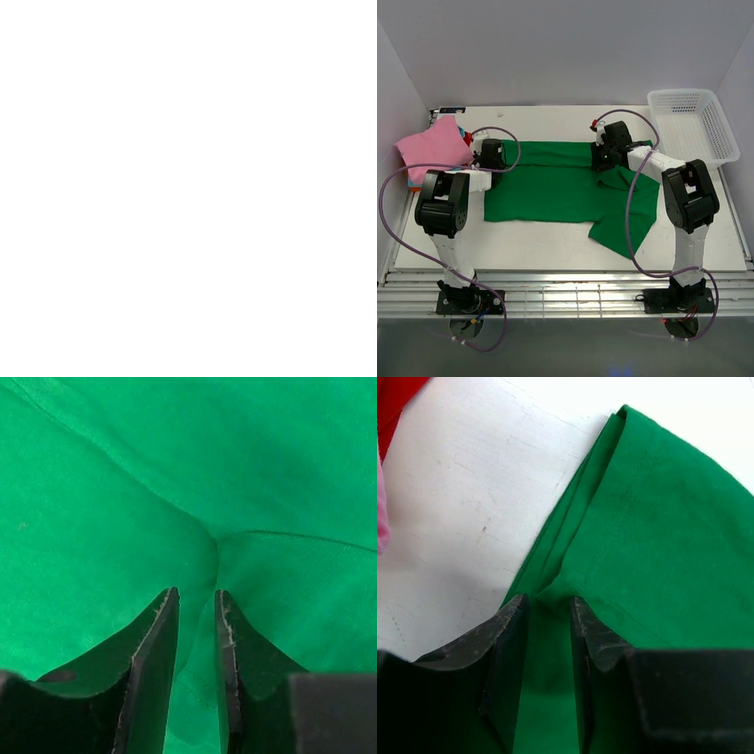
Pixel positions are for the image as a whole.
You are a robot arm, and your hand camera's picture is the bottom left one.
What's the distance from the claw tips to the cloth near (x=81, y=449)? about 8.3 centimeters
